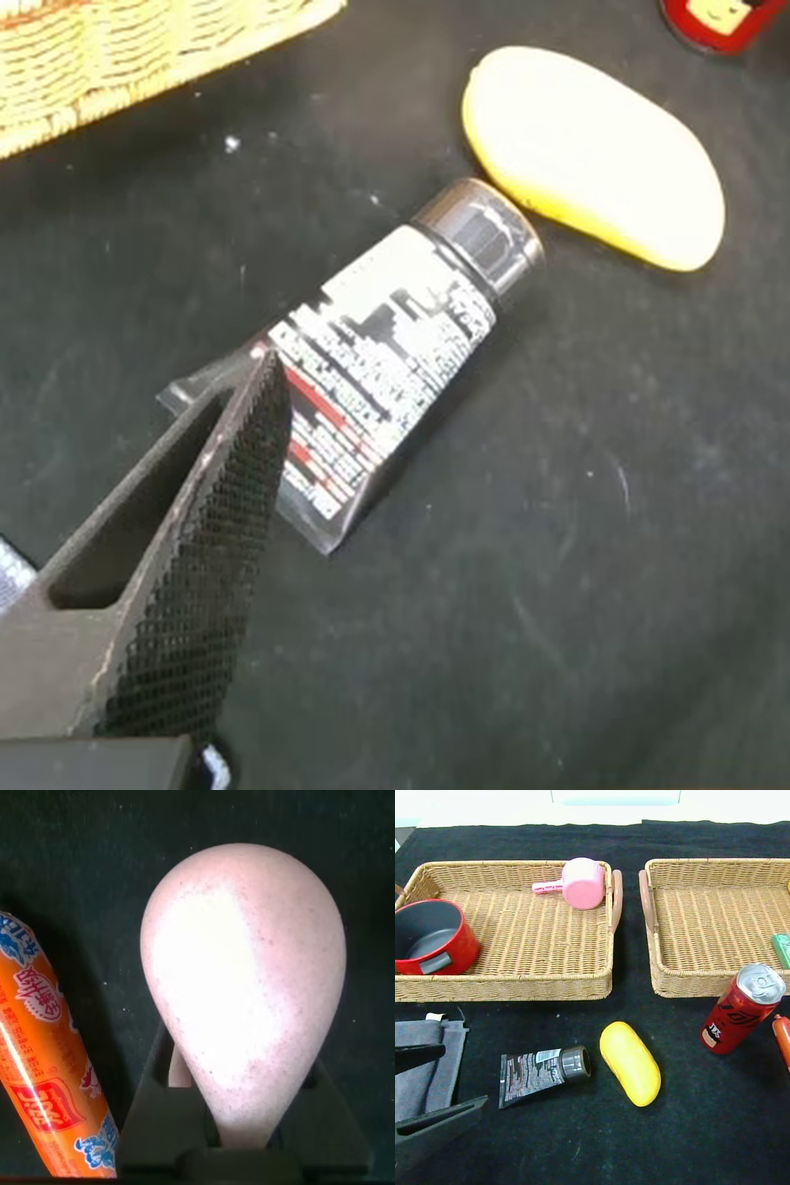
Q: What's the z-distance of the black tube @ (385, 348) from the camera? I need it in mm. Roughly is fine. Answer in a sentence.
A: I'd say 253mm.
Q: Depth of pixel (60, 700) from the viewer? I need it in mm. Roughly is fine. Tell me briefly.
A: Close to 68mm.
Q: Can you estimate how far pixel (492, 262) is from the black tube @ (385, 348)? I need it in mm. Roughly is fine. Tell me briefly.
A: 47mm
